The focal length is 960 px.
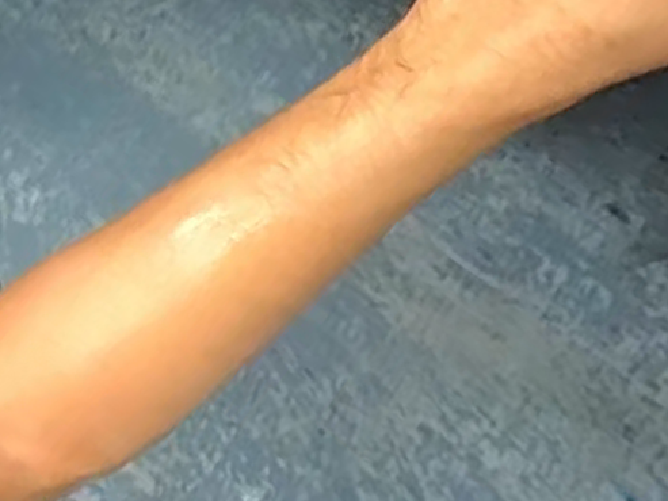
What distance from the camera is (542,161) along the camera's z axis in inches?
40.82

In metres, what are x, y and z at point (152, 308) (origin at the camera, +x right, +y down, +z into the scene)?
(-0.063, 0.020, 0.328)

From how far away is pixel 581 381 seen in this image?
36.77 inches

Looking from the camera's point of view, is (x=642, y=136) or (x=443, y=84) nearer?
(x=443, y=84)

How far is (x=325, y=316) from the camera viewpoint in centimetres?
90.7

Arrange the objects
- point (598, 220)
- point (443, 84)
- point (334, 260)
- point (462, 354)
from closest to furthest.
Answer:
point (443, 84)
point (334, 260)
point (462, 354)
point (598, 220)

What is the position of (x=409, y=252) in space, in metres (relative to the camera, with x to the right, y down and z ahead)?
(0.068, 0.000, 0.956)

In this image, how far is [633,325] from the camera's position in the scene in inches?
38.37

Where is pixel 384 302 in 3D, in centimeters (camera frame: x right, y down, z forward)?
(4.2, 4.7, 92.9)

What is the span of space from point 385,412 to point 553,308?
198mm

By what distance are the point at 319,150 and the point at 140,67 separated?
2.425ft

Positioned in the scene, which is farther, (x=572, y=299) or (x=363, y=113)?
(x=572, y=299)

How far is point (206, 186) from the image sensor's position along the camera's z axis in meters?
0.328

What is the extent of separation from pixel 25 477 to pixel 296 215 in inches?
5.36

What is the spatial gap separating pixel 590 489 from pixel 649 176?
33.7 centimetres

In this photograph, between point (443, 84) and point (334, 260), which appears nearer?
point (443, 84)

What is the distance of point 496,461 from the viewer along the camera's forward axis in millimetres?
880

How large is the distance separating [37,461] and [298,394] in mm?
538

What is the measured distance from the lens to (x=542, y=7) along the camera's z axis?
0.964ft

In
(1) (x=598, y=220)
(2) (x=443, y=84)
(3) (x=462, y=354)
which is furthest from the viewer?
(1) (x=598, y=220)

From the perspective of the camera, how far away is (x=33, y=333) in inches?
12.88

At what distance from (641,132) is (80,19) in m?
0.604

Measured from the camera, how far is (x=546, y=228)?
3.286ft
